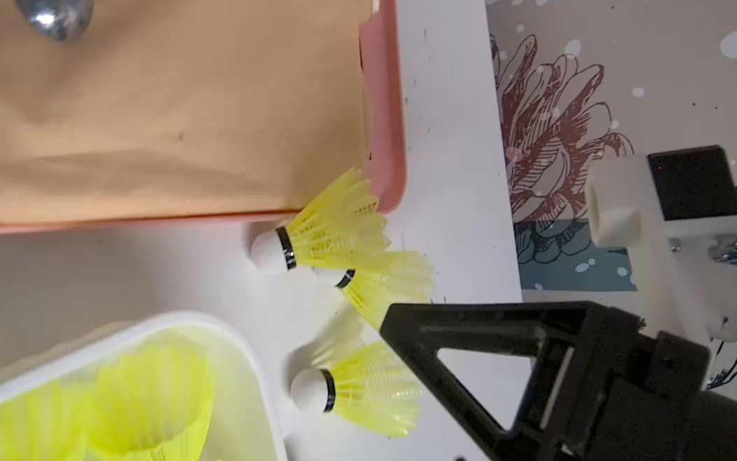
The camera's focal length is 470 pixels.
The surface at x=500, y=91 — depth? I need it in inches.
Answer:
26.0
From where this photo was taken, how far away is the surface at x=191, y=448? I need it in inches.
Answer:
7.6
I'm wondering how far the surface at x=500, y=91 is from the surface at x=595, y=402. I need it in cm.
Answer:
55.0
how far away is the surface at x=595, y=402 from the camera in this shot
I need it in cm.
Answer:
16.8
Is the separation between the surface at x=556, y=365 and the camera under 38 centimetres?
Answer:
yes
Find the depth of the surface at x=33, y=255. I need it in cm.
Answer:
18.8
